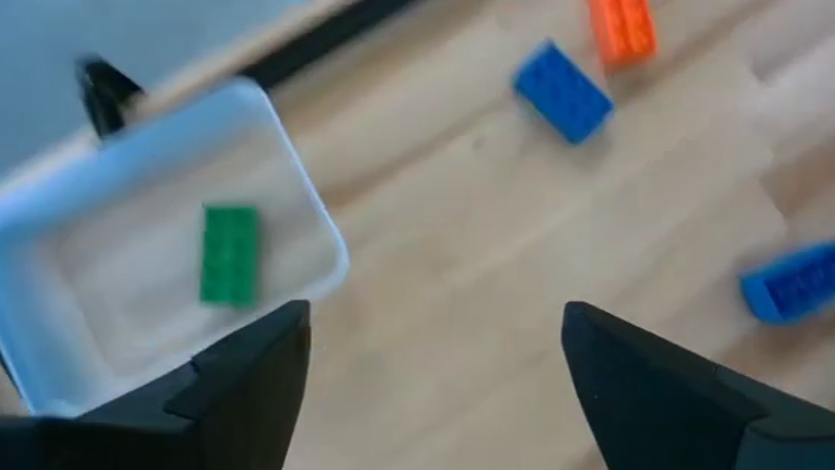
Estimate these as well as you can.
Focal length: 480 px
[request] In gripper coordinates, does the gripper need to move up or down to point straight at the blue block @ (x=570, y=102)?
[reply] In the gripper's frame, the vertical direction toward the blue block @ (x=570, y=102) is up.
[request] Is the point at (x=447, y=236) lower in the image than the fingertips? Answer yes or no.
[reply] No.
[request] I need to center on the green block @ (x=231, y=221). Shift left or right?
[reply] Left!
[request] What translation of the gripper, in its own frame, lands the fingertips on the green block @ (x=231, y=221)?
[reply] You'd move 4.7 inches left, 1.5 inches down and 7.7 inches forward.
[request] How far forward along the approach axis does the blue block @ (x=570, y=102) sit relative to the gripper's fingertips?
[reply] The blue block @ (x=570, y=102): 9.4 inches.
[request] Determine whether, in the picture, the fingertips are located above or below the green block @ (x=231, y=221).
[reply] The fingertips appear below the green block @ (x=231, y=221) in the picture.
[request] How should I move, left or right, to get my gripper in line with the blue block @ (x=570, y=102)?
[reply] My answer: right.
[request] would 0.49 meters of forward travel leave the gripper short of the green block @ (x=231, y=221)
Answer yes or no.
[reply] no
